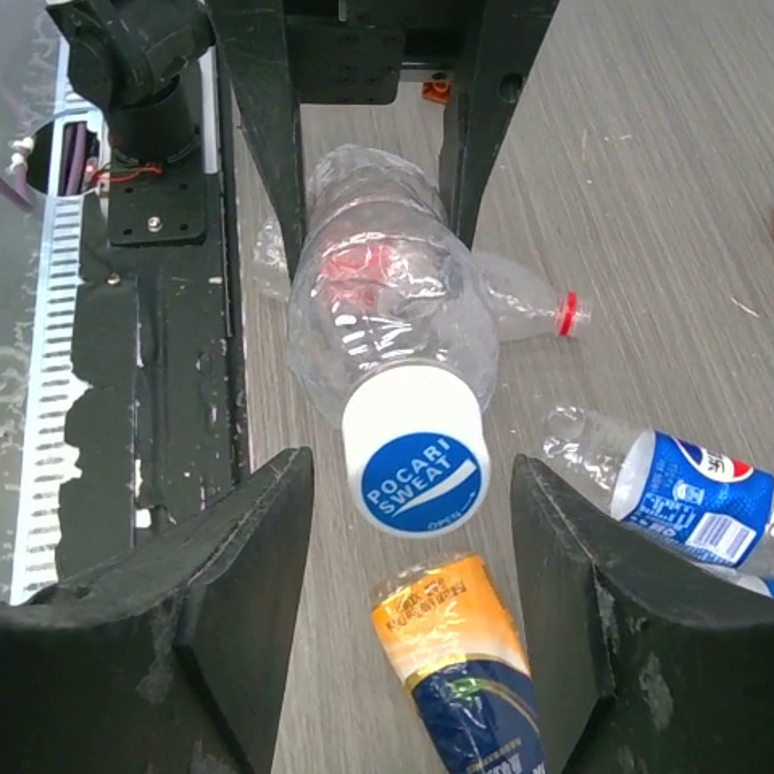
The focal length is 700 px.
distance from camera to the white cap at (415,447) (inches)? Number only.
5.3
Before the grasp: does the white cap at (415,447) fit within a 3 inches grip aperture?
yep
